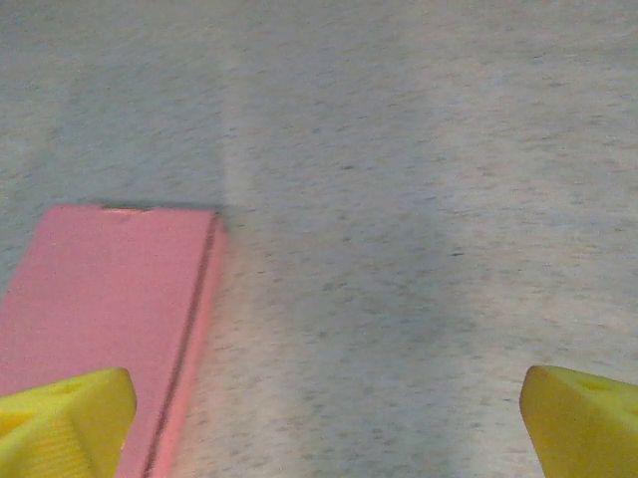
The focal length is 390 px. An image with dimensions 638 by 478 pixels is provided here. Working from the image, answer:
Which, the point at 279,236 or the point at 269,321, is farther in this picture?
the point at 279,236

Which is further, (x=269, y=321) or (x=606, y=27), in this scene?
(x=606, y=27)

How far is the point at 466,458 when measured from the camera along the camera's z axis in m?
0.205

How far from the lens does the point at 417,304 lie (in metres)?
0.246

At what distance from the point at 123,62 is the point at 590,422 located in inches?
18.05

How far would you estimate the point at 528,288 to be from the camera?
0.242 metres

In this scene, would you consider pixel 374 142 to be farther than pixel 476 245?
Yes

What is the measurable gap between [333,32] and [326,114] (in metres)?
0.105

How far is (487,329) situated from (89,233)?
10.51 inches

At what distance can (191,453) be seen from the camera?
0.222m

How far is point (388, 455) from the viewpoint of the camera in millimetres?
210

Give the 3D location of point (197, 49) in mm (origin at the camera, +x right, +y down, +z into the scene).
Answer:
(-122, -193, 385)

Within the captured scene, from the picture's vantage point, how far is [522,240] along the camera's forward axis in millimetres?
256

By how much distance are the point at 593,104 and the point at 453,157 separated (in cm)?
12.1

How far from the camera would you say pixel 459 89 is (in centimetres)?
32.2

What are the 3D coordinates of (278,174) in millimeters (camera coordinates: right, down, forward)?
(-33, -53, 304)

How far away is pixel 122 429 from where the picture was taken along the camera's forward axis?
0.089 metres

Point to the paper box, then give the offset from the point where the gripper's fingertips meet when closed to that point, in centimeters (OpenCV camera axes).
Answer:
(100, 289), offset (-14.0, -0.5, 15.1)
